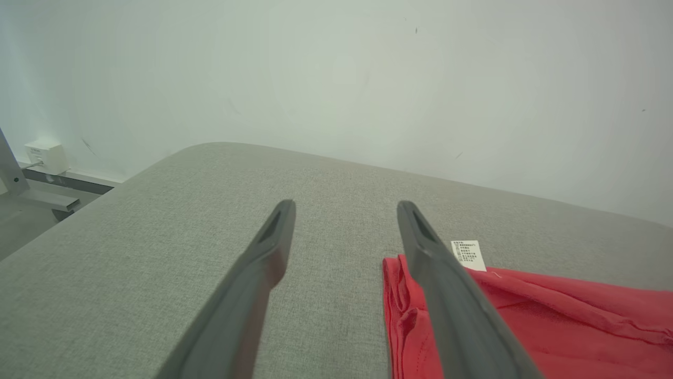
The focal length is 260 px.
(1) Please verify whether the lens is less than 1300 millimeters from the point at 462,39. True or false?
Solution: True.
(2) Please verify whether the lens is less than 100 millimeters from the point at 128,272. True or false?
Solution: False.
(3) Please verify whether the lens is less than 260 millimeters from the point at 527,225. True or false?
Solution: False.
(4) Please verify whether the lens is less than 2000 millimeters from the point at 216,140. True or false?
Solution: True.
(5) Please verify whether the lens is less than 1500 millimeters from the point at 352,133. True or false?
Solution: True.
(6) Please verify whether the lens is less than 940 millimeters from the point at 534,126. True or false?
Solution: True.
